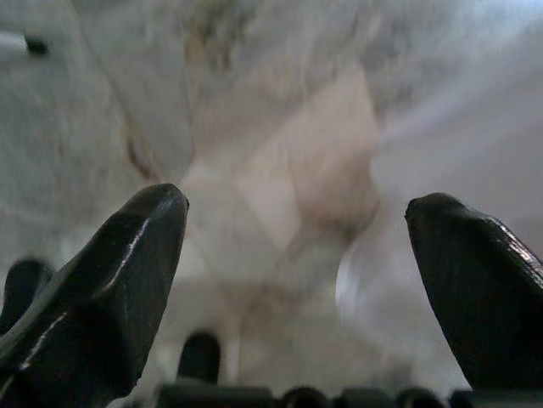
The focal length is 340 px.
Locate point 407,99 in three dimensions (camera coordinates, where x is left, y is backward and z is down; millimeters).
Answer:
(-287, -720, -212)

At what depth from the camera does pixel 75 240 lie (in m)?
0.582

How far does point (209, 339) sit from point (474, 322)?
0.573 m

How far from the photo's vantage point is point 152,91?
2.122 ft

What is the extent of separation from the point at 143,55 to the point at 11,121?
0.260 meters

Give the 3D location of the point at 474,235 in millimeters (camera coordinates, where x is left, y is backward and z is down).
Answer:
(-43, -72, 8)

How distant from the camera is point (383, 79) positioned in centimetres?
72.3

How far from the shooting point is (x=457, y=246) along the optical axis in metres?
0.076

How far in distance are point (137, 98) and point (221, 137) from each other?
0.171 metres

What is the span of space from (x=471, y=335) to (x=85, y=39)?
774 mm

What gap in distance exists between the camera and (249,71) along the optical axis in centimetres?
68.4

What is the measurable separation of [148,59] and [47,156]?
0.259 meters

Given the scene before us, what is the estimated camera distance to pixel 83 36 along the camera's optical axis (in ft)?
2.122

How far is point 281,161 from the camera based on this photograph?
0.662 m

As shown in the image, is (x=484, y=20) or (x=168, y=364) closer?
(x=168, y=364)

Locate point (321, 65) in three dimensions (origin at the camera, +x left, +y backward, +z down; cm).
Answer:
(-10.5, -71.1, -28.2)

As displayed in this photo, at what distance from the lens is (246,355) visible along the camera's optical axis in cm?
59.3

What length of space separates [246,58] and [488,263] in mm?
696

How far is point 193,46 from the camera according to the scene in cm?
67.7
